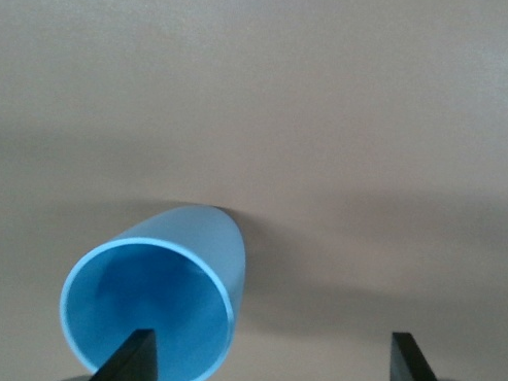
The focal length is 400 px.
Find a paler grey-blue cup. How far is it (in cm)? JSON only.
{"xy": [169, 276], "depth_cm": 26.3}
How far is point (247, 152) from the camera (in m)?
0.263
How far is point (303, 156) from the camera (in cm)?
26.3
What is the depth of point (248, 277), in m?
0.284
